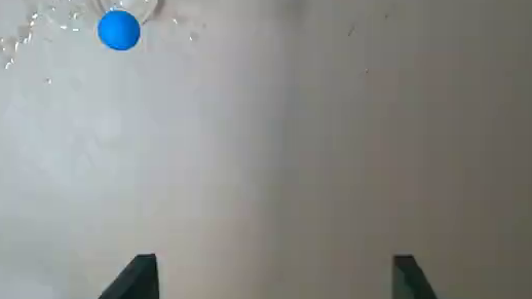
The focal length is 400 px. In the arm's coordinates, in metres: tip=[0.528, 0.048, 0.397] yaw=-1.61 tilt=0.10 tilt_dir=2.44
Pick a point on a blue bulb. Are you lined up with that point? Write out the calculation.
Blue bulb: at (119, 31)
Spot straight below the gripper: (312, 104)
Error right in the picture: about -0.155 m
Error up in the picture: about 0.094 m
Picture right, in the arm's axes = (cos(yaw), sin(yaw)) = (cos(-1.61), sin(-1.61)) = (-0.039, -0.999)
Picture up, in the arm's axes = (-sin(yaw), cos(yaw)) = (0.999, -0.039)
Move = error right * picture right + error up * picture up = -0.155 * (-0.039, -0.999) + 0.094 * (0.999, -0.039) = (0.100, 0.151) m
Goal = tip + move = (0.528, 0.048) + (0.100, 0.151) = (0.628, 0.199) m
Distance to move = sqrt(0.100^2 + 0.151^2) = 0.181 m
Lined up (within 0.02 m)? 0.181 >= 0.02, so no
